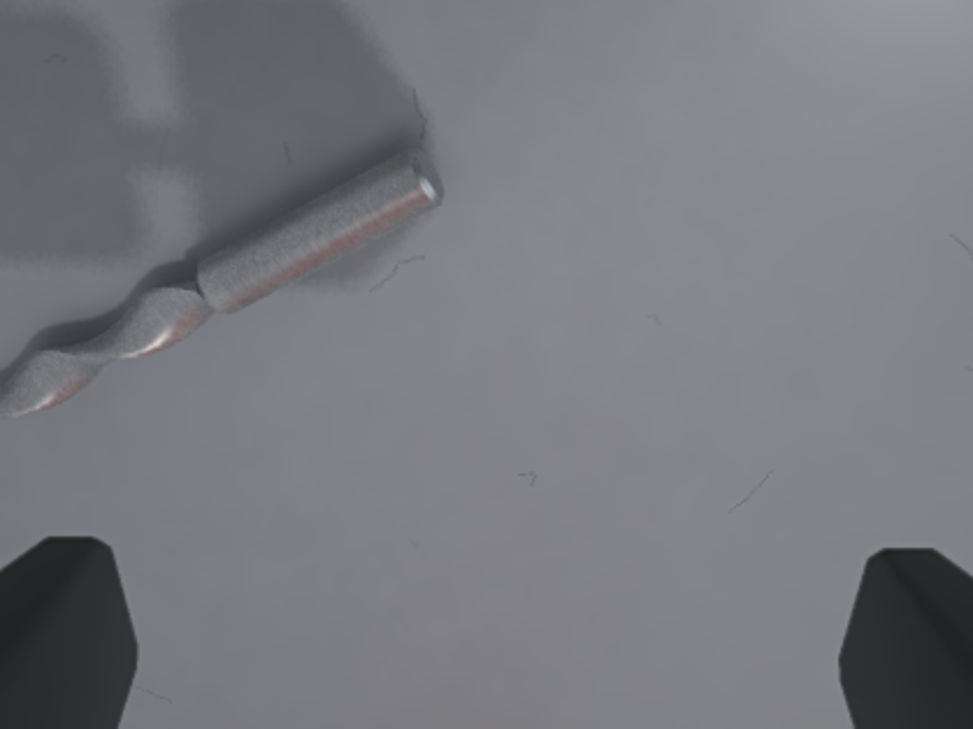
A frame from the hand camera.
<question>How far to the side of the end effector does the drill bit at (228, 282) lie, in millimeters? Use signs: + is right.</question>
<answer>-48</answer>
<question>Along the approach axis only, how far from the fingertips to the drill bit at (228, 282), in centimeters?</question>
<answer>8.7</answer>
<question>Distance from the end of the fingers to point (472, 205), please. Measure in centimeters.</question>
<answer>9.8</answer>
